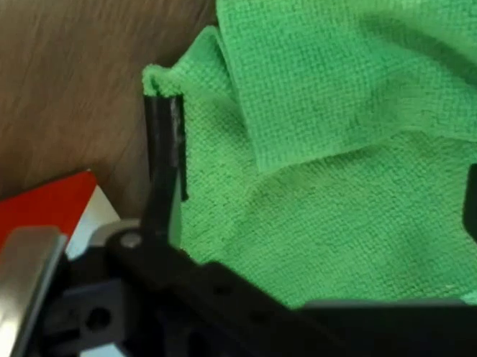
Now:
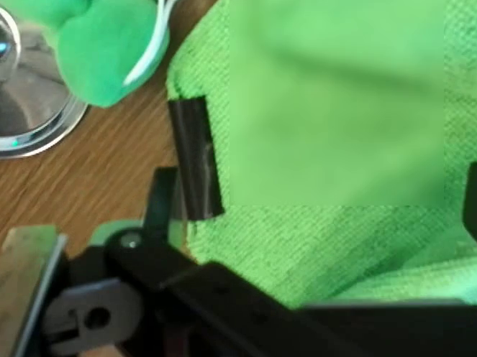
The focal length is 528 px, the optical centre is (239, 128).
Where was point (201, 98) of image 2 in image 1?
moved
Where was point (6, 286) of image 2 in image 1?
on the gripper
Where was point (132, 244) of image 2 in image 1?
on the gripper
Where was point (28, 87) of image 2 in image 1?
out of view
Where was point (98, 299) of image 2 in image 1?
on the gripper
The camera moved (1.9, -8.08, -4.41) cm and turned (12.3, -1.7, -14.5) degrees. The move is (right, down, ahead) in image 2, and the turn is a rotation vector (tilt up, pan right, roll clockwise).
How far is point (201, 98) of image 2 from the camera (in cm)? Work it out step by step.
Same point in image 1: it moved, so can't triangulate
Estimated depth ≈ 20.0 cm
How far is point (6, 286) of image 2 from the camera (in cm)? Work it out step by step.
Same point in image 1: it moves with the camera, so can't triangulate
Estimated depth ≈ 9.8 cm
